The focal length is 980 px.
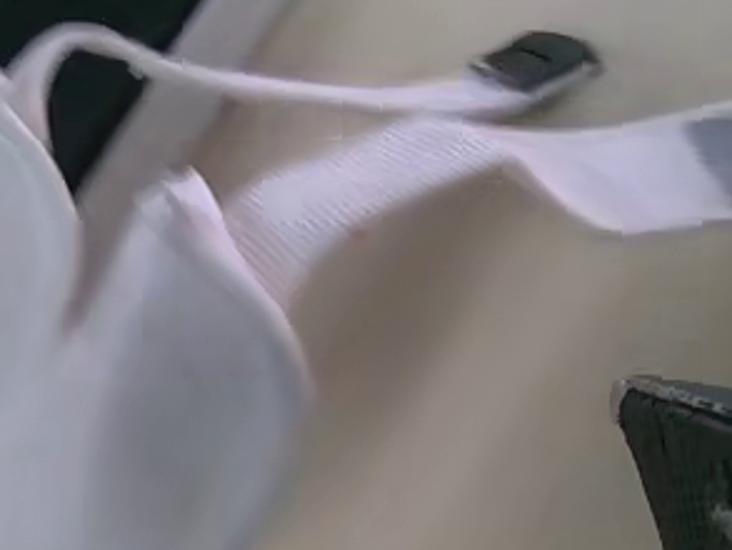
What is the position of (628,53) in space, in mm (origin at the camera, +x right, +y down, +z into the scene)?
(48, -41, 194)

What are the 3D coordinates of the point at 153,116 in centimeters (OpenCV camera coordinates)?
(-5.0, -3.7, 22.9)

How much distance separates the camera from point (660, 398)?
0.099 m

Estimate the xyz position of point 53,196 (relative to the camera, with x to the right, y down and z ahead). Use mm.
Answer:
(-53, -13, 162)

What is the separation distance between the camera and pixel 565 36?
198mm

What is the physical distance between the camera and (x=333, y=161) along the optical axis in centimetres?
14.5

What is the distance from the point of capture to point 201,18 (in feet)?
0.754

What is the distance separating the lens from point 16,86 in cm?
17.6

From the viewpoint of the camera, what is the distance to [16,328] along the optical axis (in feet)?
0.519

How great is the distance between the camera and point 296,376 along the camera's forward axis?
0.117m

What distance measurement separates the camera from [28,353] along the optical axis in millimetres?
157

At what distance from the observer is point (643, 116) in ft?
0.605
